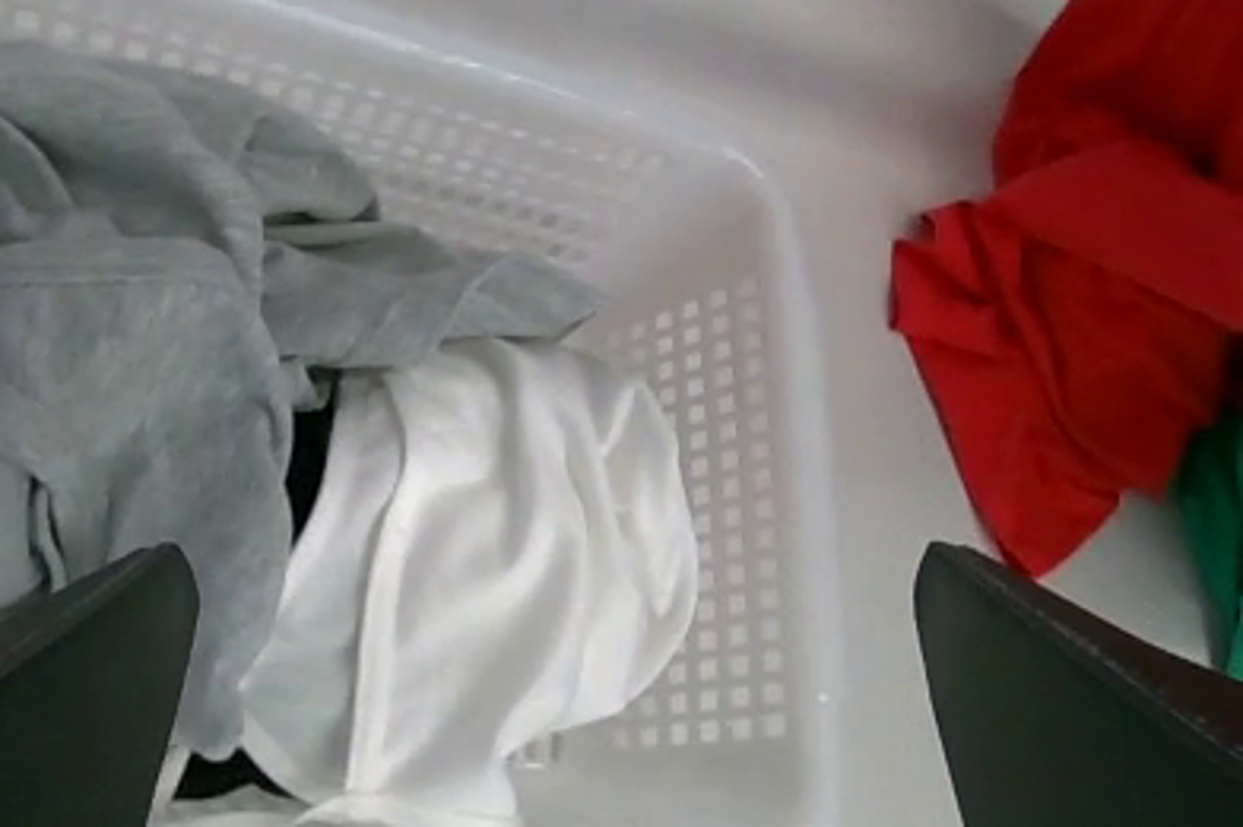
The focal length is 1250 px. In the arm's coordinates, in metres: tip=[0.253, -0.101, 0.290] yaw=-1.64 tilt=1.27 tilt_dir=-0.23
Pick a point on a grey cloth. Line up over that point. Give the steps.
Grey cloth: pixel (45, 286)
Where the gripper would land: (139, 753)
Gap right in the image ≈ -0.053 m
Gap up in the image ≈ 0.097 m
Image right, in the arm's axes = (cos(yaw), sin(yaw)) = (cos(-1.64), sin(-1.64)) = (-0.069, -0.998)
Image up, in the arm's axes = (-sin(yaw), cos(yaw)) = (0.998, -0.069)
Move = gap right × image right + gap up × image up = -0.053 × (-0.069, -0.998) + 0.097 × (0.998, -0.069) = (0.100, 0.046) m
Target = tip + move = (0.253, -0.101) + (0.100, 0.046) = (0.353, -0.055) m
Length of the move = √(0.100² + 0.046²) = 0.110 m
Lined up before moving (within 0.02 m)? 0.110 ≥ 0.02, so no
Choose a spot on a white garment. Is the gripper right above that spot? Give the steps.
White garment: pixel (489, 587)
Where the gripper would land: (139, 753)
Gap right in the image ≈ 0.071 m
Gap up in the image ≈ 0.040 m
Image right, in the arm's axes = (cos(yaw), sin(yaw)) = (cos(-1.64), sin(-1.64)) = (-0.069, -0.998)
Image up, in the arm's axes = (-sin(yaw), cos(yaw)) = (0.998, -0.069)
Move = gap right × image right + gap up × image up = 0.071 × (-0.069, -0.998) + 0.040 × (0.998, -0.069) = (0.035, -0.074) m
Target = tip + move = (0.253, -0.101) + (0.035, -0.074) = (0.288, -0.175) m
Length of the move = √(0.035² + (-0.074)²) = 0.082 m
Lined up (within 0.02 m)? 0.082 ≥ 0.02, so no
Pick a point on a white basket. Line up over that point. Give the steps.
White basket: pixel (696, 800)
Where the gripper would land: (139, 753)
Gap right in the image ≈ 0.169 m
Gap up in the image ≈ -0.011 m
Image right, in the arm's axes = (cos(yaw), sin(yaw)) = (cos(-1.64), sin(-1.64)) = (-0.069, -0.998)
Image up, in the arm's axes = (-sin(yaw), cos(yaw)) = (0.998, -0.069)
Move = gap right × image right + gap up × image up = 0.169 × (-0.069, -0.998) + (-0.011) × (0.998, -0.069) = (-0.023, -0.168) m
Target = tip + move = (0.253, -0.101) + (-0.023, -0.168) = (0.230, -0.269) m
Length of the move = √((-0.023)² + (-0.168)²) = 0.170 m
Lined up before moving (within 0.02 m)? 0.170 ≥ 0.02, so no
